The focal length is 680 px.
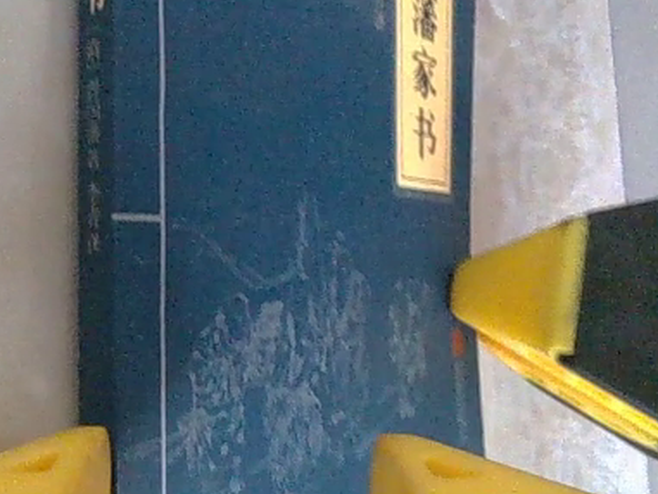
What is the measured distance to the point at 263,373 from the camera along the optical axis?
123 mm

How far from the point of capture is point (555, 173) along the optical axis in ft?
0.99

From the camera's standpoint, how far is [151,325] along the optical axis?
0.334ft

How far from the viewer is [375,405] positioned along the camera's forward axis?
0.16 m

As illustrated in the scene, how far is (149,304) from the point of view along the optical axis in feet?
0.33

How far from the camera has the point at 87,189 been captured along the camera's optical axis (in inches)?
3.87

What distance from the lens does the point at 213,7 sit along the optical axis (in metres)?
0.11

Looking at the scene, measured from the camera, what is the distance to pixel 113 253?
9.7 cm

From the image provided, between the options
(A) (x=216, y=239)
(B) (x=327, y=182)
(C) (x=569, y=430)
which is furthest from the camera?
(C) (x=569, y=430)

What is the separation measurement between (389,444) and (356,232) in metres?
0.07

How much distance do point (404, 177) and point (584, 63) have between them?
22.3 centimetres

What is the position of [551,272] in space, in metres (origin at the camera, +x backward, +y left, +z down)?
(-0.165, -0.051, 0.006)

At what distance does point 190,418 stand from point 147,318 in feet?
0.06

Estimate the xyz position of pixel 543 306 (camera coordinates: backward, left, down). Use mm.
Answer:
(-164, -49, 13)

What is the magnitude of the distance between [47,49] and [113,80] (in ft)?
0.04

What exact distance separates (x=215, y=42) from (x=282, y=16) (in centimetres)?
2.0

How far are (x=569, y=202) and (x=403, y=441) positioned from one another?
0.25 meters

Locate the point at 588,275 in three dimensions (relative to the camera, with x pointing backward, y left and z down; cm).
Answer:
(-16.3, -5.8, 0.6)

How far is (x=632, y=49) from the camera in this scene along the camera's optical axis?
0.46 metres

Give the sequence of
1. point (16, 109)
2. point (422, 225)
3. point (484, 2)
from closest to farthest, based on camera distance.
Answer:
point (16, 109) < point (422, 225) < point (484, 2)

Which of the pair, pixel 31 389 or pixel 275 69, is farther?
pixel 275 69

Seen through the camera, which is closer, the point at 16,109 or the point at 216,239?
the point at 16,109
